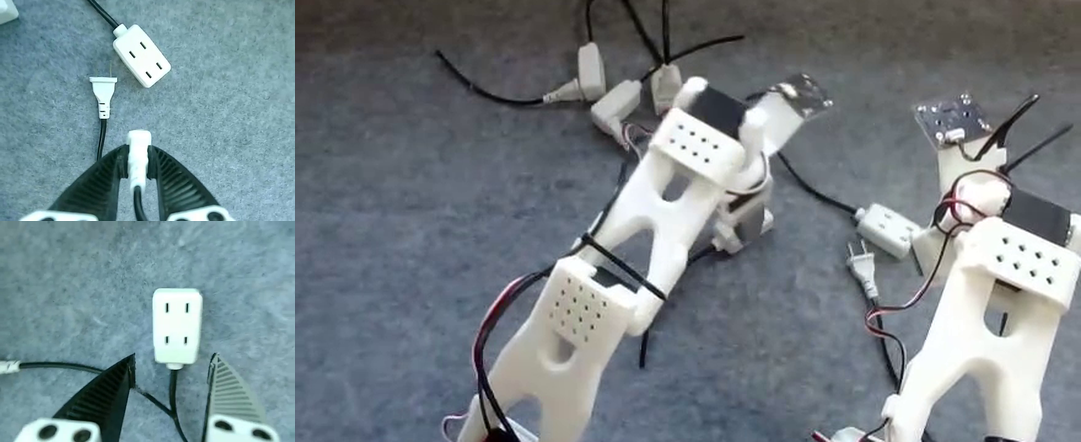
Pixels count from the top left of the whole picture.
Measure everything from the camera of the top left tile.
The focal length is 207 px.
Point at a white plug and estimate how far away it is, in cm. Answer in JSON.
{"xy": [138, 141], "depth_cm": 12.5}
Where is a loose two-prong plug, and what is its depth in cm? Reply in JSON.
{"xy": [103, 92], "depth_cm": 18.8}
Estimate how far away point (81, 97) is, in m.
0.194
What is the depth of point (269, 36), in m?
0.222
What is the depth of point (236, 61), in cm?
22.0
